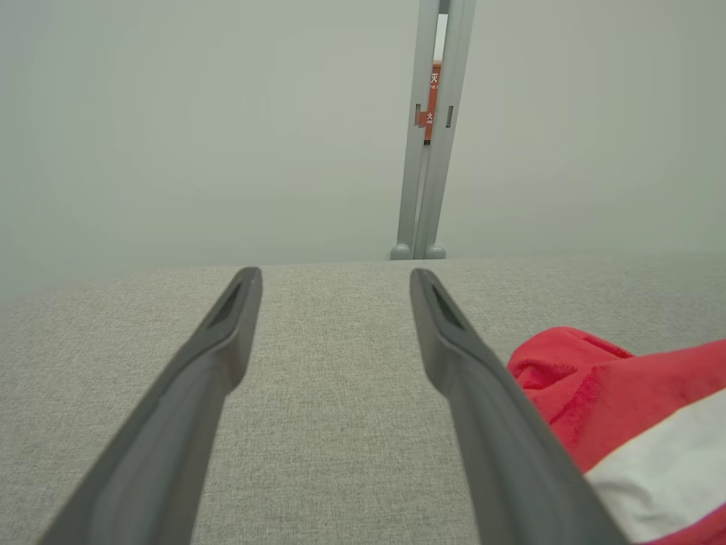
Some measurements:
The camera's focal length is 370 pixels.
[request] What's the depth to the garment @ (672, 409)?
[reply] 0.187 metres
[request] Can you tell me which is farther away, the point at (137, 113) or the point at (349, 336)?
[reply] the point at (137, 113)
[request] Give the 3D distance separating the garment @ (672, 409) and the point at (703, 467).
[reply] 0.026 metres
